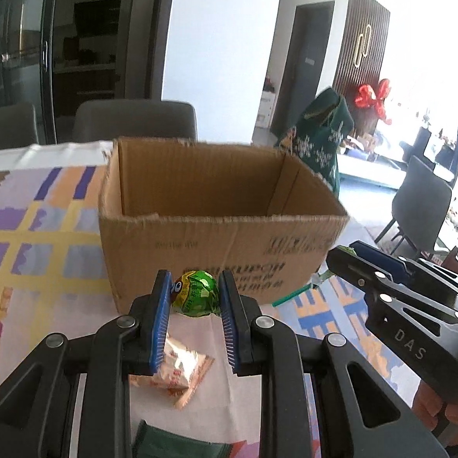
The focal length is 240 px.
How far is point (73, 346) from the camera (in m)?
0.064
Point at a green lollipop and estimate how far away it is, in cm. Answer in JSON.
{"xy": [196, 293], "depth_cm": 11.1}
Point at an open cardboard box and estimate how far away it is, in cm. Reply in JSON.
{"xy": [213, 232], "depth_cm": 17.8}
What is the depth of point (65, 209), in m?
0.383
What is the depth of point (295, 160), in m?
0.295
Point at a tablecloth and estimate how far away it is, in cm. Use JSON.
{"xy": [3, 263], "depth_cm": 26.9}
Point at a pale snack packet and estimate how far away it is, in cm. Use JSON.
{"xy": [176, 369], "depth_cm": 18.0}
